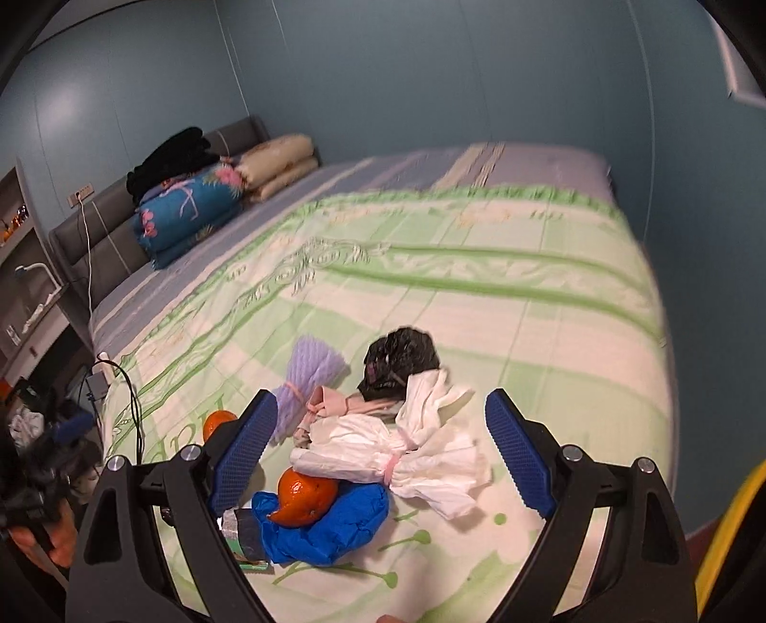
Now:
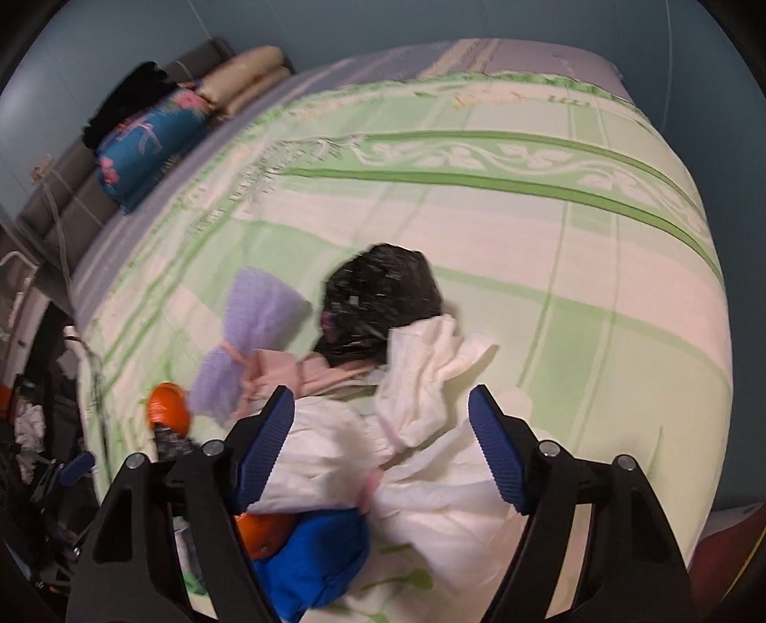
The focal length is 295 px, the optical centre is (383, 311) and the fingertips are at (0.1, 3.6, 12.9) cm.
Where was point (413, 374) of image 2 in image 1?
[421, 400]
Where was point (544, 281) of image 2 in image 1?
[505, 351]
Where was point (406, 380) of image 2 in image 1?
[416, 404]
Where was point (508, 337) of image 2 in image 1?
[480, 385]
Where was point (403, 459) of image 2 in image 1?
[413, 450]
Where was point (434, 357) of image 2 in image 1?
[434, 392]
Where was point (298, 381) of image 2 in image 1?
[346, 408]
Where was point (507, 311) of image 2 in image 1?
[480, 370]
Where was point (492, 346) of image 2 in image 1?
[470, 390]
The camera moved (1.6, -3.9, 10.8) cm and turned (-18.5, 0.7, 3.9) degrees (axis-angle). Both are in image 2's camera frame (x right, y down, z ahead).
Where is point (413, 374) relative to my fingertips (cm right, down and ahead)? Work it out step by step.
In image 1: (421, 400)
Lens distortion: small
Without the rotation = (421, 400) rotated by (18.5, -0.7, -3.9) degrees = (418, 300)
Shift in y = 300 - 374 = -74 px
Pixels from centre = 300 - 311 = -11 px
Depth = (focal length * move down - pixels from centre * move ahead) / shift = (295 * (-3.9) - (-11) * 10.8) / (-74) = (-1150.5 - (-118.8)) / (-74) = -1031.7 / (-74) = 13.9 cm
Right of the camera = (x - centre x) * depth / focal length = (413 - 383) * 13.9 / 295 = 1.4 cm
Down from the camera = (y - centre y) * depth / focal length = (374 - 311) * 13.9 / 295 = 3.0 cm
From the fingertips = (right, down, depth) - fingertips = (1.4, 3.0, 13.9) - (0.1, 3.6, 12.9) = (1.3, -0.6, 1.0) cm
Would closing now pinch that exact spot? maybe
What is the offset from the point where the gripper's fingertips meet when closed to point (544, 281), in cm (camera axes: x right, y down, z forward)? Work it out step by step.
In image 1: (505, 351)
Lens distortion: too large to triangulate
Depth by eye: about 17.0 cm
Right of the camera: about 10.4 cm
Down from the camera: about -2.0 cm
From the fingertips = (right, down, depth) - fingertips = (10.4, -2.0, 17.0) - (0.1, 3.6, 12.9) = (10.3, -5.6, 4.1) cm
Would closing now pinch that exact spot? no
